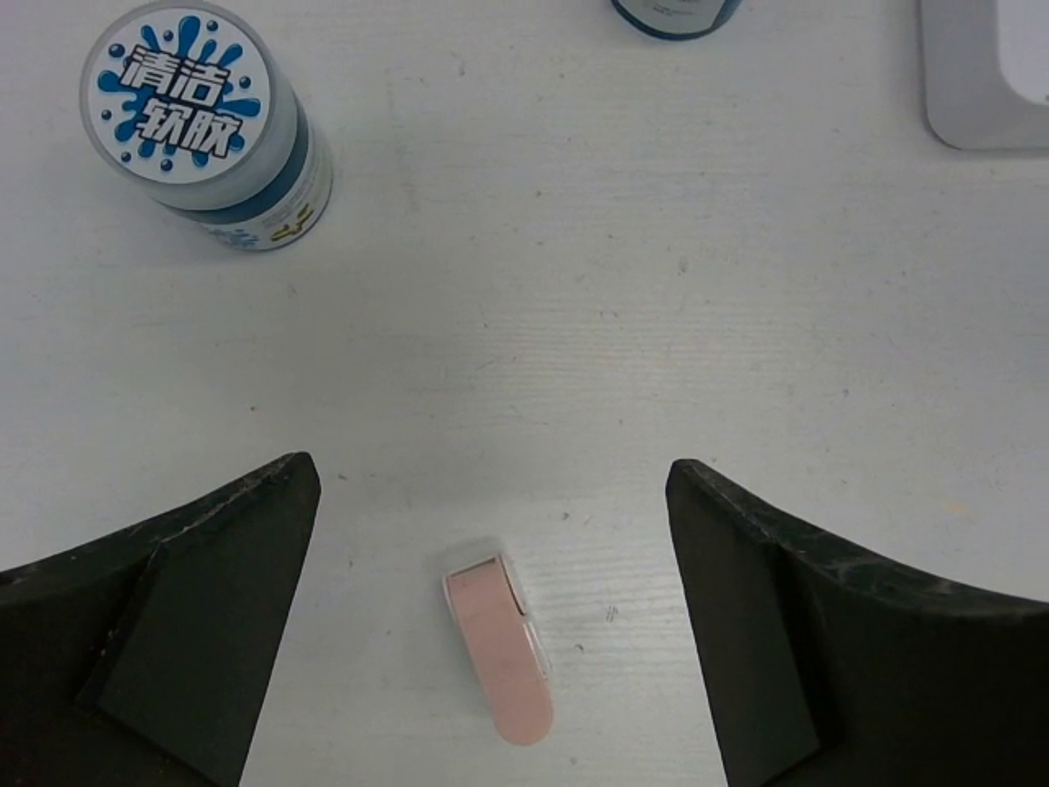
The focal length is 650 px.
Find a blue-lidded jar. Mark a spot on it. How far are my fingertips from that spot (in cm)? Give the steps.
Where the fingertips would meet: at (488, 472), depth ≈ 14.9 cm
Blue-lidded jar: at (190, 110), depth ≈ 20.4 cm
Forward = object depth − fingertip depth = 20.4 − 14.9 = 5.5 cm
Right of the fingertips ≈ -9.8 cm
Down from the fingertips ≈ -10.9 cm
Total distance = √(forward² + right² + down²) = √(5.5² + (-9.8)² + (-10.9)²) = 15.7 cm
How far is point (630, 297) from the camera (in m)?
0.275
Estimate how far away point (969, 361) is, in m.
0.278
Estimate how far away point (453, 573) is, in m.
0.268
